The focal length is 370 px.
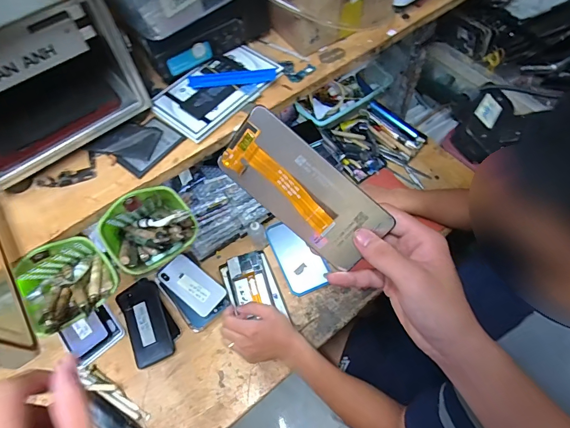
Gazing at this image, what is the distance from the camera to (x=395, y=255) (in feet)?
0.97

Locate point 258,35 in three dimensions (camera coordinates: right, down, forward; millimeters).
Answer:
(-39, -269, 556)

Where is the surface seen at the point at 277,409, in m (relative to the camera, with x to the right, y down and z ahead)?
(-0.025, 0.723, 1.371)

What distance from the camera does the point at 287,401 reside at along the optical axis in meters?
1.37

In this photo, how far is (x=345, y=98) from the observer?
1004 millimetres

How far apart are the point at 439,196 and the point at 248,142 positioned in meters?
0.59

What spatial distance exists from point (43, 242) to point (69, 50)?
205 mm

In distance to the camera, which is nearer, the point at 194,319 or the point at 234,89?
the point at 234,89

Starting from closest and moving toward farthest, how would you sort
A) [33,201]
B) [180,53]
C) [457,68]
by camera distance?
[33,201] → [180,53] → [457,68]

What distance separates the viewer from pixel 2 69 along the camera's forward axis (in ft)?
1.16

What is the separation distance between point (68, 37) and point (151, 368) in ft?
1.95

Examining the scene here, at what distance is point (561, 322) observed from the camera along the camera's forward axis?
0.44 meters

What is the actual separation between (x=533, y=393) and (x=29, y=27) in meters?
0.55

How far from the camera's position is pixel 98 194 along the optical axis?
443 mm

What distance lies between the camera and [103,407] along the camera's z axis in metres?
0.67

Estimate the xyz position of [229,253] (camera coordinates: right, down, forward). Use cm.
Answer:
(-12.7, 9.0, 85.0)

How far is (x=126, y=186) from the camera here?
447 mm

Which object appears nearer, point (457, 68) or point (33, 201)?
point (33, 201)

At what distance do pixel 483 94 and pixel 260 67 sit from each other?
290 mm

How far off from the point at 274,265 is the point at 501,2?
2.357ft

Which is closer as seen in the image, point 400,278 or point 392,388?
point 400,278

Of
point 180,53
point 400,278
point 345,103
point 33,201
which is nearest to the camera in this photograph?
point 400,278

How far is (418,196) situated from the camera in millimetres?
803
